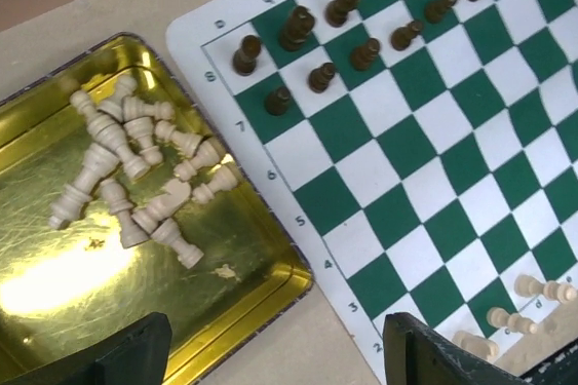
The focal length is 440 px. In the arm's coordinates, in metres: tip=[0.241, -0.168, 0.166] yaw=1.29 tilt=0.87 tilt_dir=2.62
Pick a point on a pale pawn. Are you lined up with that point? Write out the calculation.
Pale pawn: at (166, 233)
Spot straight below the gripper: (231, 286)
Offset right in the picture ~ -0.040 m
Offset up in the picture ~ 0.033 m
Picture right, in the arm's axes = (cos(yaw), sin(yaw)) = (cos(1.29), sin(1.29)) = (0.277, 0.961)
Picture up, in the arm's axes = (-sin(yaw), cos(yaw)) = (-0.961, 0.277)
Move = offset right * picture right + offset up * picture up = -0.040 * (0.277, 0.961) + 0.033 * (-0.961, 0.277) = (-0.043, -0.029) m
New position = tip + move = (0.241, -0.168) + (-0.043, -0.029) = (0.198, -0.197) m
Distance to move = sqrt((-0.043)**2 + (-0.029)**2) = 0.052 m
Lined up (within 0.02 m)? 0.052 >= 0.02, so no
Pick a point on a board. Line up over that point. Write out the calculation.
Board: at (445, 181)
Spot straight below the gripper: (231, 286)
Offset right in the picture ~ 0.162 m
Offset up in the picture ~ 0.078 m
Picture right, in the arm's axes = (cos(yaw), sin(yaw)) = (cos(1.29), sin(1.29)) = (0.277, 0.961)
Picture up, in the arm's axes = (-sin(yaw), cos(yaw)) = (-0.961, 0.277)
Move = offset right * picture right + offset up * picture up = 0.162 * (0.277, 0.961) + 0.078 * (-0.961, 0.277) = (-0.030, 0.177) m
New position = tip + move = (0.241, -0.168) + (-0.030, 0.177) = (0.211, 0.009) m
Distance to move = sqrt((-0.030)**2 + 0.177**2) = 0.180 m
Already lined up (within 0.02 m)? 0.180 >= 0.02, so no
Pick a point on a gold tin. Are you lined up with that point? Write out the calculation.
Gold tin: at (15, 290)
Spot straight below the gripper: (231, 286)
Offset right in the picture ~ -0.125 m
Offset up in the picture ~ -0.001 m
Picture right, in the arm's axes = (cos(yaw), sin(yaw)) = (cos(1.29), sin(1.29)) = (0.277, 0.961)
Picture up, in the arm's axes = (-sin(yaw), cos(yaw)) = (-0.961, 0.277)
Move = offset right * picture right + offset up * picture up = -0.125 * (0.277, 0.961) + (-0.001) * (-0.961, 0.277) = (-0.034, -0.120) m
New position = tip + move = (0.241, -0.168) + (-0.034, -0.120) = (0.207, -0.288) m
Distance to move = sqrt((-0.034)**2 + (-0.120)**2) = 0.125 m
Lined up (within 0.02 m)? 0.125 >= 0.02, so no
